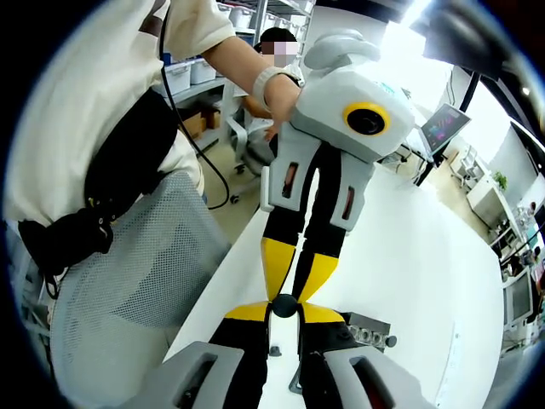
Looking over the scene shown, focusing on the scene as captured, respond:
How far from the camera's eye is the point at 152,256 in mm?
198

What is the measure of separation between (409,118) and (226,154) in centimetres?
170.4

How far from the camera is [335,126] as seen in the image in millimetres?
101

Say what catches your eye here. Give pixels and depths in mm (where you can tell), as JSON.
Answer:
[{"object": "dark ball", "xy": [283, 305], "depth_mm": 114}, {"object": "grey mesh chair", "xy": [129, 273]}]

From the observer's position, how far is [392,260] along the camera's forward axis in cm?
32.8

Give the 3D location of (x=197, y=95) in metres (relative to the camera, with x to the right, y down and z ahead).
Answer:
(-0.782, -1.150, 1.283)

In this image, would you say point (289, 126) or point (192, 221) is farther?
point (192, 221)

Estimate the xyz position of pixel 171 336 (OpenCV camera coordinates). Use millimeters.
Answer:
(-195, 212, 226)

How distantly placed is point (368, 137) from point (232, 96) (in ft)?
3.42

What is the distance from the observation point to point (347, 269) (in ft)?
1.00

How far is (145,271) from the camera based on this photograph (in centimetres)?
18.9

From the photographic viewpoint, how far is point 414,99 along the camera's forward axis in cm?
230.1

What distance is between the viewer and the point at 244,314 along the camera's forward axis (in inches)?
3.33

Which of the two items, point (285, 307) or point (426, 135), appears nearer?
point (285, 307)

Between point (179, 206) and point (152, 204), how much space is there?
40 mm

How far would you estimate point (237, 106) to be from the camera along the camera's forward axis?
0.90 meters

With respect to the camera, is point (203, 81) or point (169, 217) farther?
point (203, 81)

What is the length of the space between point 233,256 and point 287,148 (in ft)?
0.73
